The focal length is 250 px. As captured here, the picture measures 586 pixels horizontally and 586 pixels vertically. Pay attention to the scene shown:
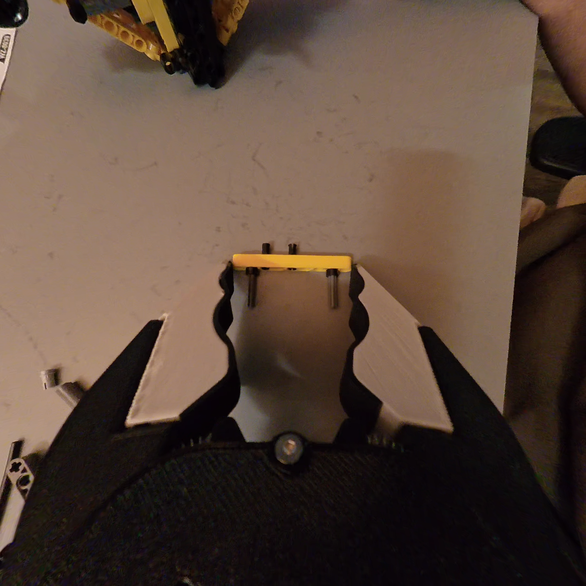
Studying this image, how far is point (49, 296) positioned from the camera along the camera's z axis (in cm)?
14.5

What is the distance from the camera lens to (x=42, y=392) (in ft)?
0.440

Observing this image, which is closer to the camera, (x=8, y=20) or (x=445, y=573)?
(x=445, y=573)

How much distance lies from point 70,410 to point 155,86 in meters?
0.219

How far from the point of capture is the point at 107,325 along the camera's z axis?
0.142 m

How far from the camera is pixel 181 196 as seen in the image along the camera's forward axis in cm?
16.1

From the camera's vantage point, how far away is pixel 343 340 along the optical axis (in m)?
0.144

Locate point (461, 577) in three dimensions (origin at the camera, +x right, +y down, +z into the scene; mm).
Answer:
(26, 43, 37)

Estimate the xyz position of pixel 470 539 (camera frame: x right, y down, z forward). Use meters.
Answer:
(0.029, 0.041, 0.041)

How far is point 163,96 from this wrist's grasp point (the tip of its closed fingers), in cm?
15.9

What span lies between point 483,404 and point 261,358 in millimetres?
102

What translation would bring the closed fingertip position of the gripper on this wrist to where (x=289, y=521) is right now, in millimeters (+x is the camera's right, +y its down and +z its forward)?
(-1, 54, -110)

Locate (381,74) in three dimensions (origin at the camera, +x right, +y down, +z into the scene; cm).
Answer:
(6.7, -16.5, 18.5)

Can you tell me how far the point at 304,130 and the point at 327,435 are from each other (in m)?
0.196

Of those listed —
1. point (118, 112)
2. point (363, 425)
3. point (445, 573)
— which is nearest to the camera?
point (445, 573)

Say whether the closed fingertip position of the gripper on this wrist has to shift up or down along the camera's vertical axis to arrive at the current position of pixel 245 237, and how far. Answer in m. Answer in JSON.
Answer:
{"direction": "up", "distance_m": 0.021}

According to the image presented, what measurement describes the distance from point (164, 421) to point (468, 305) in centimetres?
16.6

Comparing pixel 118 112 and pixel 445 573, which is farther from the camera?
pixel 118 112

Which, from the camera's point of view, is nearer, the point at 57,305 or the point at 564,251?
the point at 57,305

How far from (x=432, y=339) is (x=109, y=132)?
0.760 ft

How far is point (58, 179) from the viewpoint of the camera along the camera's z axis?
0.161 meters

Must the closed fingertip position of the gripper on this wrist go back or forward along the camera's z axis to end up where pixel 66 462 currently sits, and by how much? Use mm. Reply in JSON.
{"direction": "back", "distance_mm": 100}

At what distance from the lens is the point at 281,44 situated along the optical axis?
0.189 meters

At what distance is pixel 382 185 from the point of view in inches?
6.52

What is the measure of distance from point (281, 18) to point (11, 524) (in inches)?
14.26

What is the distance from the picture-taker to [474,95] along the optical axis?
0.182 metres

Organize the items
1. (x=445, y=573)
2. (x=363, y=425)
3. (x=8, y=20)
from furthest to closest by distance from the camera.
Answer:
(x=8, y=20) → (x=363, y=425) → (x=445, y=573)
